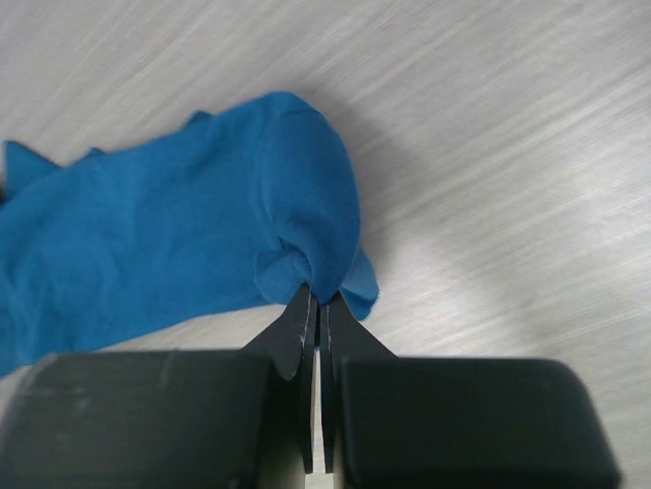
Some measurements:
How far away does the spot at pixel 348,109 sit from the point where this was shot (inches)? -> 11.7
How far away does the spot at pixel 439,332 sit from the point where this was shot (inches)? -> 12.2
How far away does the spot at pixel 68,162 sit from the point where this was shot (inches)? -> 15.5
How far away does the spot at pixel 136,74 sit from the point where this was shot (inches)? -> 13.7
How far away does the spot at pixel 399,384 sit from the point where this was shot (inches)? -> 1.3
